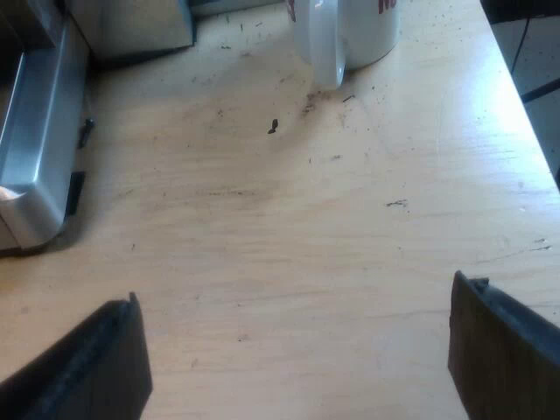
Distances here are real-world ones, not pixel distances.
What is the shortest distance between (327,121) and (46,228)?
190mm

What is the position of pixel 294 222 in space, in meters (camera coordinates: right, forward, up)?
(0.004, 0.324, -0.002)

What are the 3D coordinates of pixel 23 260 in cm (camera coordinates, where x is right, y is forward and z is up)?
(-16.9, 34.4, -2.6)

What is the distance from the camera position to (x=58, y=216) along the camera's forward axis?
327 millimetres

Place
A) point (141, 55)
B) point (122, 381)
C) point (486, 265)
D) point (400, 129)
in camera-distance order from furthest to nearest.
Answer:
point (141, 55) > point (400, 129) > point (486, 265) > point (122, 381)

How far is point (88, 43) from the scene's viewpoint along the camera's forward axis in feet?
1.36

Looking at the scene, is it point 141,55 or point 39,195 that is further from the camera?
point 141,55

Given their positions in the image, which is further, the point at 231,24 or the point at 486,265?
the point at 231,24

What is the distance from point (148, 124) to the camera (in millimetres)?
392

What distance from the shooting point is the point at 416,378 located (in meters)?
0.26

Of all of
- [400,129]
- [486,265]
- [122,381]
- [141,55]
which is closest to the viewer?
[122,381]

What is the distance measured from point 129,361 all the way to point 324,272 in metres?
0.21

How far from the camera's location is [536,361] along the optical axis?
0.08m

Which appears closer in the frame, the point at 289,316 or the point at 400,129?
the point at 289,316

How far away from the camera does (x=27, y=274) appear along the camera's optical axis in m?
0.34

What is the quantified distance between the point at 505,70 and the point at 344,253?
174 millimetres

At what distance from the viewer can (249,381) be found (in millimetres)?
276

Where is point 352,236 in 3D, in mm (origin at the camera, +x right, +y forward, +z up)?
(38, 312, -10)

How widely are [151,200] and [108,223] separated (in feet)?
0.10

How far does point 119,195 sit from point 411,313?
205 mm

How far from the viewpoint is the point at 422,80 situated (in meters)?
0.37

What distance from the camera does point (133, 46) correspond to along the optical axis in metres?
0.42

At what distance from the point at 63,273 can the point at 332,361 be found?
17.6cm
